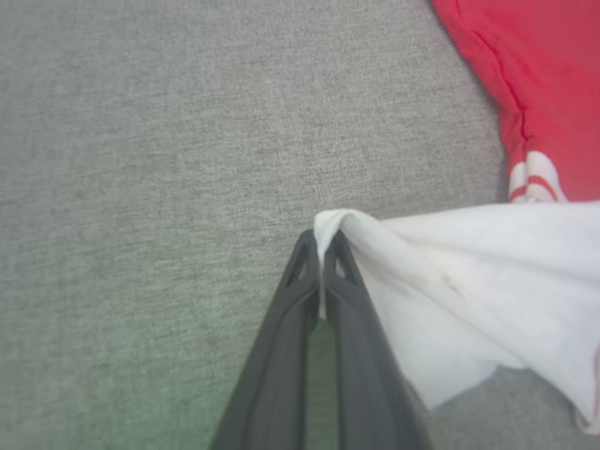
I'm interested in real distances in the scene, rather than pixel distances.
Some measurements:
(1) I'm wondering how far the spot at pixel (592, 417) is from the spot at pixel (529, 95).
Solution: approx. 11.8 centimeters
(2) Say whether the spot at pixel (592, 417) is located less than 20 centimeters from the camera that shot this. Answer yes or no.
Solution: yes
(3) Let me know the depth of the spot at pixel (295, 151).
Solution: approx. 11.6 centimeters
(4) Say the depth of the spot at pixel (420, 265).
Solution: approx. 9.3 centimeters
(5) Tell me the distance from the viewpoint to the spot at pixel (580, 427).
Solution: approx. 8.3 centimeters
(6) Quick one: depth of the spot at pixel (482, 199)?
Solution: approx. 10.5 centimeters
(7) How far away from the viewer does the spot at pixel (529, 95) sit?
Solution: approx. 11.1 centimeters
